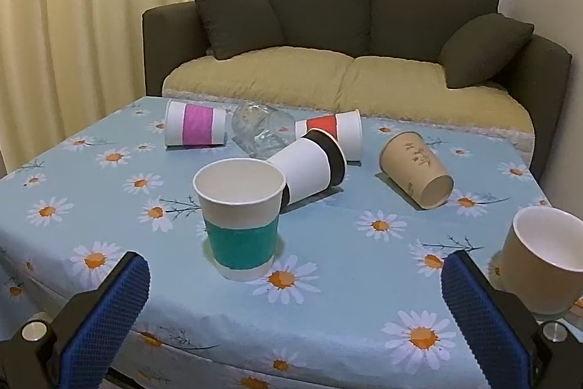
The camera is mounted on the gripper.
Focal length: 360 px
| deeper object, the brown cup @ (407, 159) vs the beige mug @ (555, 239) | the brown cup |
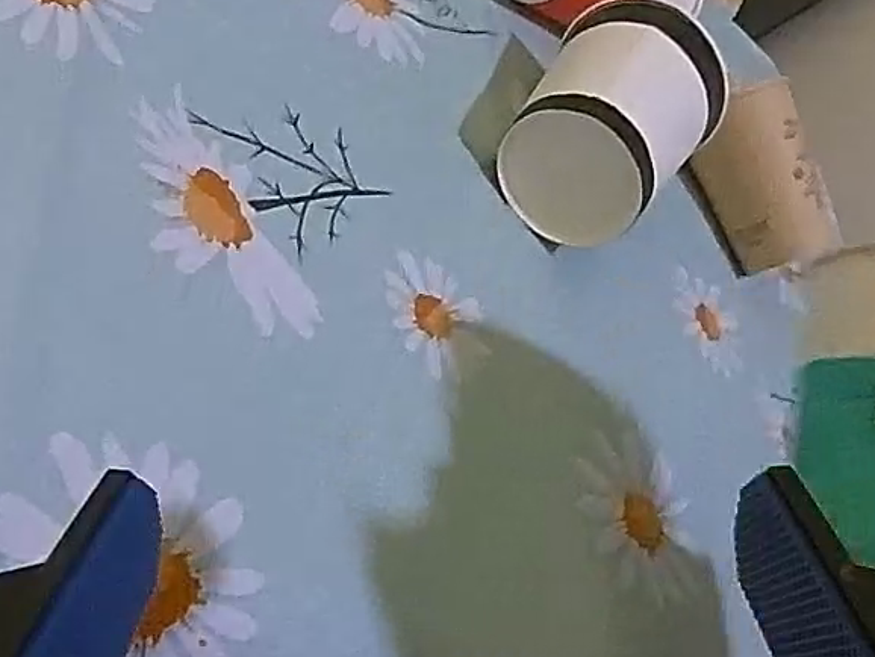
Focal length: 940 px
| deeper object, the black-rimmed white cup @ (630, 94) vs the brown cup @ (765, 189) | the brown cup |
